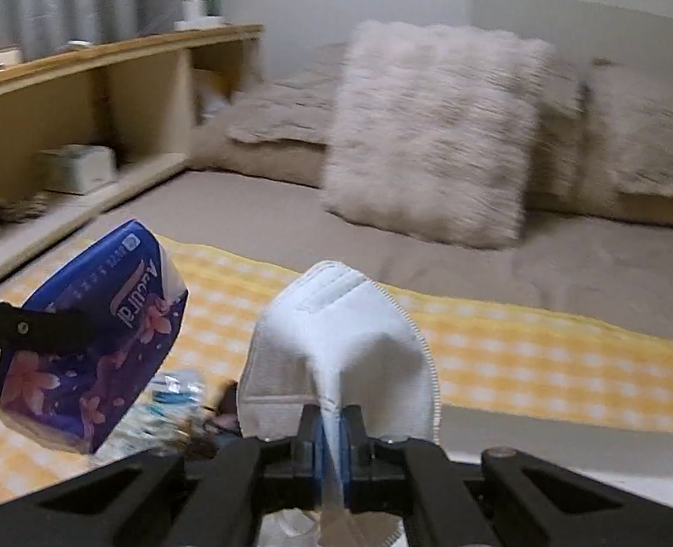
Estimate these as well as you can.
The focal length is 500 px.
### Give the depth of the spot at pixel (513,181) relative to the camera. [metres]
0.730 metres

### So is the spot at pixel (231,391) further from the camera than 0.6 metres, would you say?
no

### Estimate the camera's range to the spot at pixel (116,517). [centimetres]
6.1 centimetres

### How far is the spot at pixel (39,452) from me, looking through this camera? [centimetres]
38.1 centimetres

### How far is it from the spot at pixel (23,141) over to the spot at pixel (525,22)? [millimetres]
1159 millimetres

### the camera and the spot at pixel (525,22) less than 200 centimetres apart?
yes

